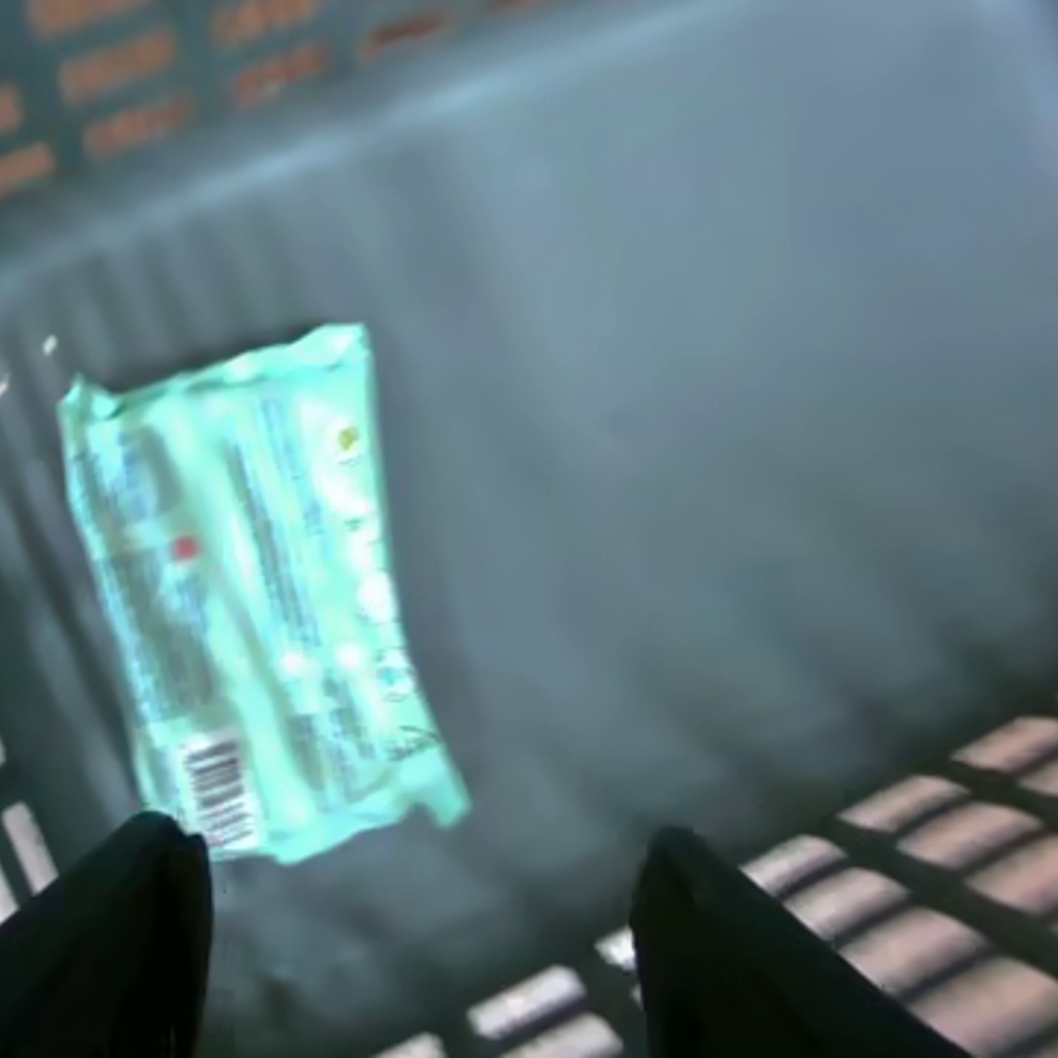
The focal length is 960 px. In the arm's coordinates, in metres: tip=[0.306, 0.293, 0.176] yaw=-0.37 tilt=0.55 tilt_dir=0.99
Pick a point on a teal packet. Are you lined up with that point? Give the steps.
Teal packet: pixel (289, 753)
Going straight down, the gripper lands at: (335, 715)
Gap right in the image ≈ -0.011 m
Gap up in the image ≈ -0.010 m
Image right, in the arm's axes = (cos(yaw), sin(yaw)) = (cos(-0.37), sin(-0.37)) = (0.932, -0.362)
Image up, in the arm's axes = (-sin(yaw), cos(yaw)) = (0.362, 0.932)
Move = gap right × image right + gap up × image up = -0.011 × (0.932, -0.362) + (-0.010) × (0.362, 0.932) = (-0.014, -0.005) m
Target = tip + move = (0.306, 0.293) + (-0.014, -0.005) = (0.292, 0.288) m
Length of the move = √((-0.014)² + (-0.005)²) = 0.015 m
Lined up (within 0.02 m)? 0.015 < 0.02, so yes
